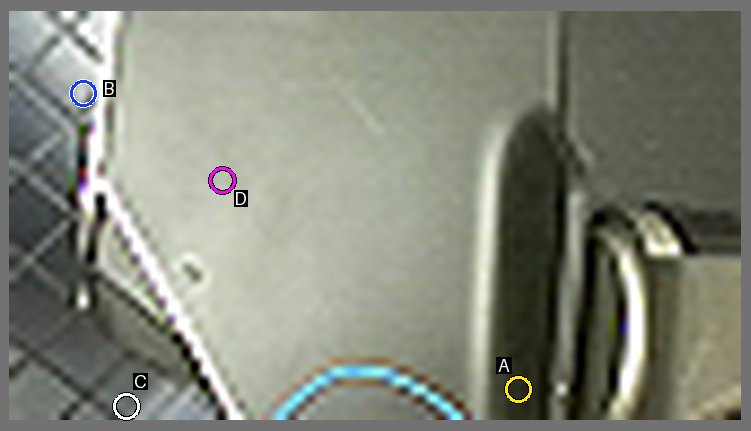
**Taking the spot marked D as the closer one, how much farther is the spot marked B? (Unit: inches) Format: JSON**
{"estimate_in": 11}

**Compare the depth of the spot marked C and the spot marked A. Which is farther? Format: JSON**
{"estimate": "spot marked C"}

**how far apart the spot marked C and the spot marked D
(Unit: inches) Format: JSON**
{"estimate_in": 14}

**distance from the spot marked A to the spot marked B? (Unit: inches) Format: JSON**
{"estimate_in": 18}

